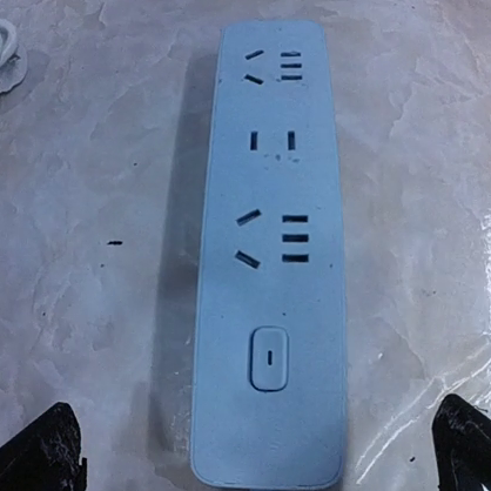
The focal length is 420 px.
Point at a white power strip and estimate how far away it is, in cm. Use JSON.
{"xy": [268, 411], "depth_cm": 10.6}
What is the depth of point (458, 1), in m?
0.205
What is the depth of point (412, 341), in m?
0.136
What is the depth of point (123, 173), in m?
0.170
